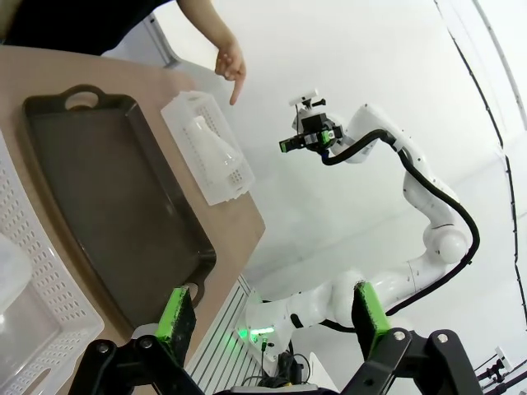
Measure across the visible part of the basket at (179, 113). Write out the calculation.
Real size: about 27.9 cm
Edges: (181, 92), (235, 198)
Size in pixels = sqrt((235 - 181)^2 + (198 - 92)^2) = 119 px
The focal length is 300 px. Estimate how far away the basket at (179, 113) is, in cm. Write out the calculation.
Depth = focal length * real size / size in pixels = 300 * 27.9 / 119 = 70.3 cm
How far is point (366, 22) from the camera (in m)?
1.179
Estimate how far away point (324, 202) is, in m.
1.600
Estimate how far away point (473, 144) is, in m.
1.275
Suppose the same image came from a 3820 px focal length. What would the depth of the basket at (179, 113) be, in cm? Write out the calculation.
Depth = focal length * real size / size in pixels = 3820 * 27.9 / 119 = 895.6 cm
